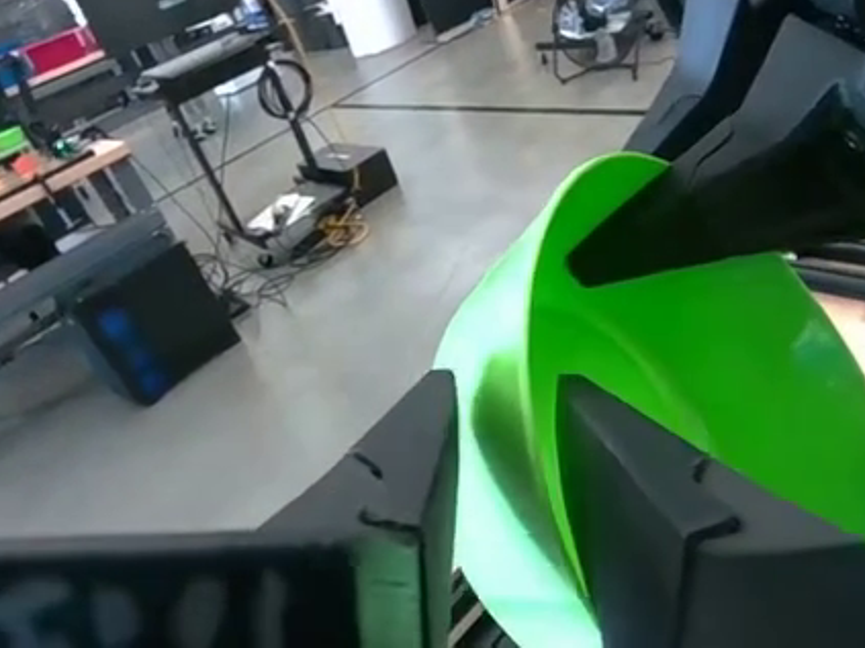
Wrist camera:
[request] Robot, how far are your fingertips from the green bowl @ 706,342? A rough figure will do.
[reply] 10cm
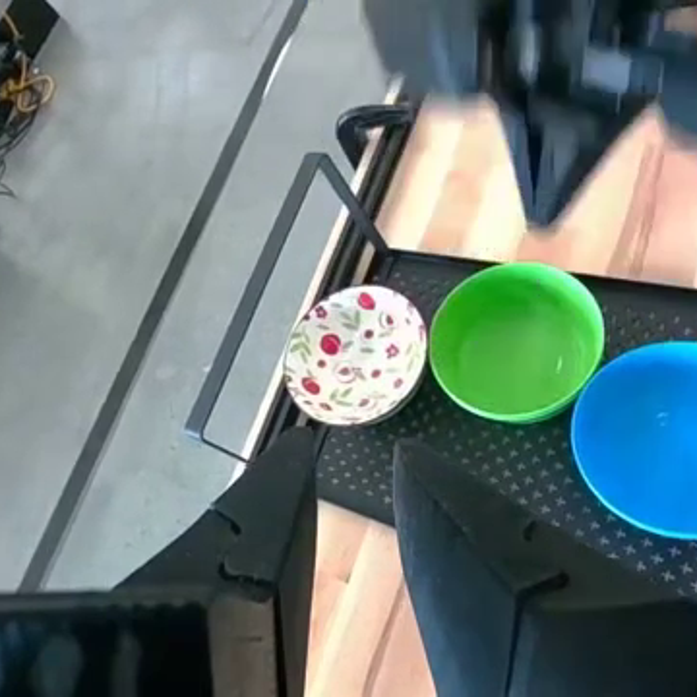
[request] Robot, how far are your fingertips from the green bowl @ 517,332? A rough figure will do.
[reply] 41cm
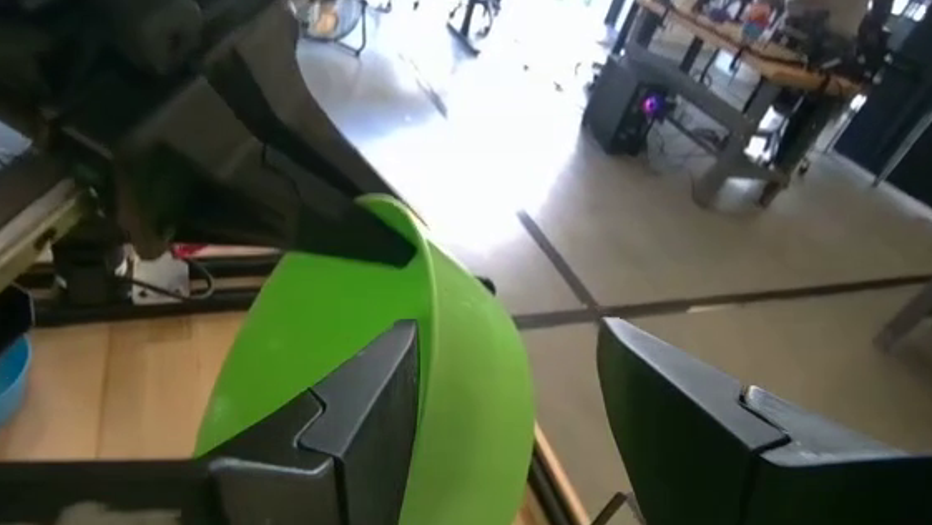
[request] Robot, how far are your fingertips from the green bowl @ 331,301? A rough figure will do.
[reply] 9cm
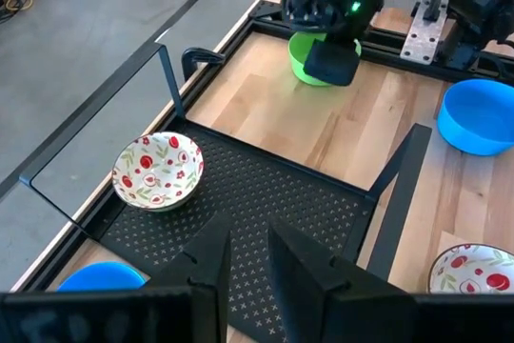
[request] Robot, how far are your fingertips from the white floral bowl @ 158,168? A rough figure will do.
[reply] 35cm
